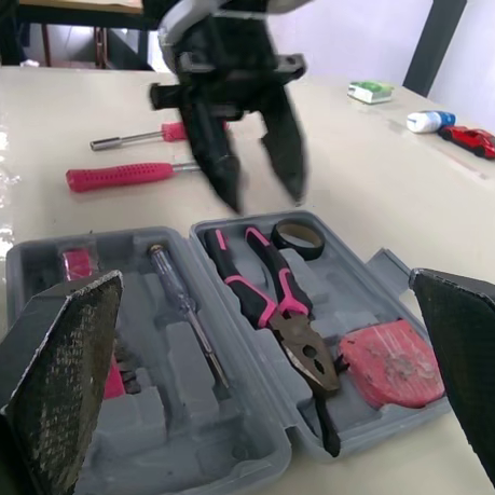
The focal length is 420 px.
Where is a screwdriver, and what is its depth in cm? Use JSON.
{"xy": [190, 313], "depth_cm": 26.6}
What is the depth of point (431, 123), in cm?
61.1
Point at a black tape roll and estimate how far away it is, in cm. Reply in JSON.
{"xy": [299, 238], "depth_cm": 34.0}
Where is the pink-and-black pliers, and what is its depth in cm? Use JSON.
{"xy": [276, 313], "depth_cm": 27.2}
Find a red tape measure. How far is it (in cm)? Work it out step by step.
Position in the image: (389, 362)
Opposite edges: (377, 325), (405, 407)
Size in the image = √((405 − 377)² + (407 − 325)²) = 87 px
Real size ≈ 5.4 cm
Depth = focal length × real size / size in the image = 420 × 5.4 / 87 = 26.1 cm
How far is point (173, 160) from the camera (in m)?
0.451
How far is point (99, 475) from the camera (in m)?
0.190
